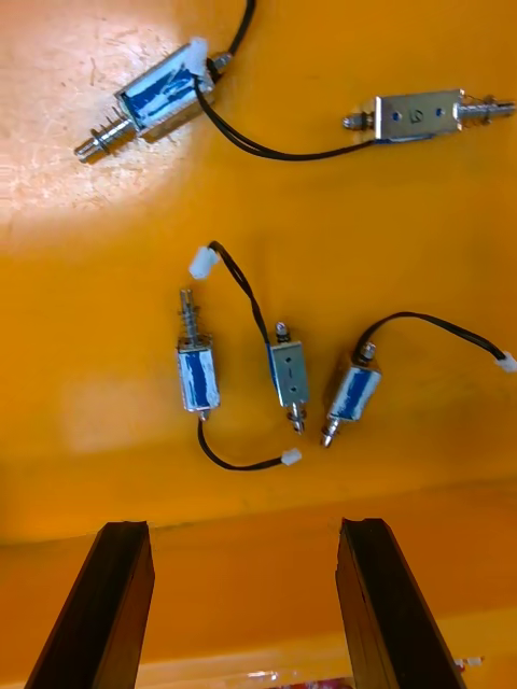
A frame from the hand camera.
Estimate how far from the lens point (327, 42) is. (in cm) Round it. 15 centimetres
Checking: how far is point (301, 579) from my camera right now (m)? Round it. 0.20 metres
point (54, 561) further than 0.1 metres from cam Yes
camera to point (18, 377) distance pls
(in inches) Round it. 7 inches
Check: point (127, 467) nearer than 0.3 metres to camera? Yes
